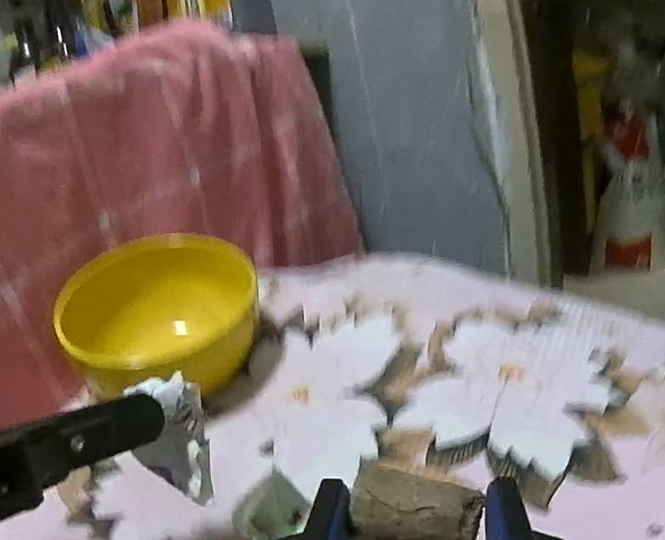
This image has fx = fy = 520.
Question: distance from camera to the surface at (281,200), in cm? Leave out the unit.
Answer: 57.6

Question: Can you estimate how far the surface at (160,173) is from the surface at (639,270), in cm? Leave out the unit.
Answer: 142.2

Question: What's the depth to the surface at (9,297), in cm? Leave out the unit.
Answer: 31.8

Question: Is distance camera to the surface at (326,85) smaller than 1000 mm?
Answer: yep

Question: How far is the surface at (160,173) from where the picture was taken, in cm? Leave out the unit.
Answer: 43.7

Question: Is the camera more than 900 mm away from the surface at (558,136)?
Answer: yep

